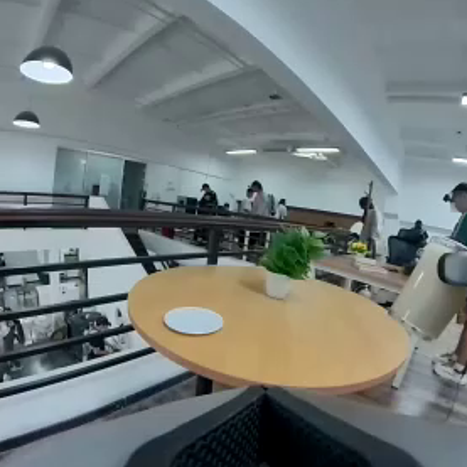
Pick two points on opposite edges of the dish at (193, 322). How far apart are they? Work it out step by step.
Physical size ≈ 14.8 cm
Edge pixels: (164, 321), (221, 321)
Apparent size = 221 - 164 = 57 px
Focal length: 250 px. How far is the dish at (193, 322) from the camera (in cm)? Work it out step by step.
Depth = focal length · physical size / apparent size = 250 · 14.8 / 57 = 64.9 cm
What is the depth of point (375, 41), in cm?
250.1
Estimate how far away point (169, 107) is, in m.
5.499
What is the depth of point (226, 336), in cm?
60.5
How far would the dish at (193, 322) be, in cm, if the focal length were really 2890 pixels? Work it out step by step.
Depth = focal length · physical size / apparent size = 2890 · 14.8 / 57 = 750.4 cm
